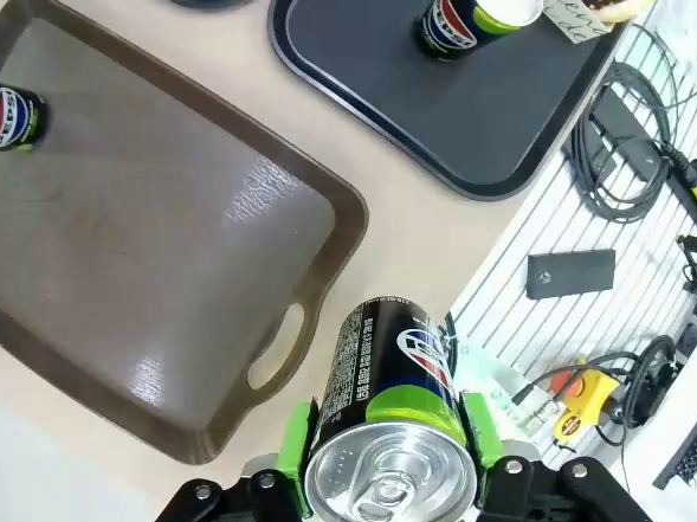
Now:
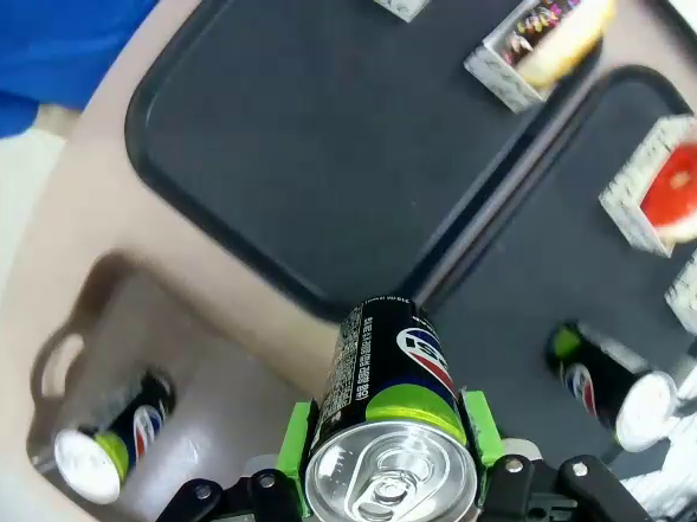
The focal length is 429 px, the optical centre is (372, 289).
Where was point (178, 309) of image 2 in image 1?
[65, 31]
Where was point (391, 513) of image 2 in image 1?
moved
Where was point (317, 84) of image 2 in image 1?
out of view
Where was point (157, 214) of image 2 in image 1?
out of view
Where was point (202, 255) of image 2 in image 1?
out of view
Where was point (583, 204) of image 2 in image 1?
out of view
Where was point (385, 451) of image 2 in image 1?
moved
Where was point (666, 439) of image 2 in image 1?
[611, 251]
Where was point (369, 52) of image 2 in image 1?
out of view
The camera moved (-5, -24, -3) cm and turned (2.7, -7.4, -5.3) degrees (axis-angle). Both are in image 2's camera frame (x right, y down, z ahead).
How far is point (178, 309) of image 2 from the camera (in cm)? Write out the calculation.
In image 1: (65, 31)
Lens distortion: too large to triangulate
Depth ≈ 31.3 cm
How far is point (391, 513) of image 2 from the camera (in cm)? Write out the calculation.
In image 1: it moved, so can't triangulate
Depth ≈ 11.5 cm
